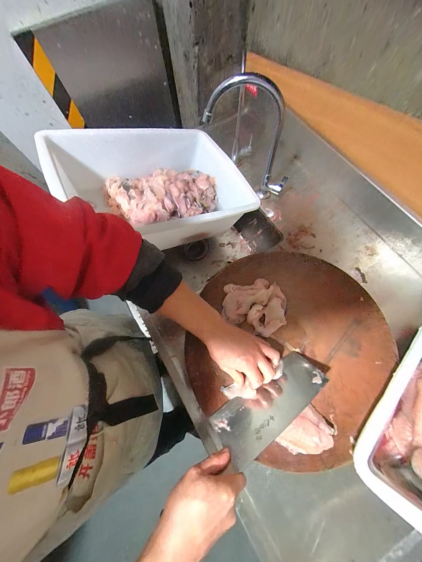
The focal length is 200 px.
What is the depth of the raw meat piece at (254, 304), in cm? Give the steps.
Edges: (222, 307), (286, 307)
True size ≈ 13.5 cm
Size in pixels = 286 - 222 = 64 px
Distance = focal length × true size / size in pixels = 200 × 13.5 / 64 = 42.2 cm
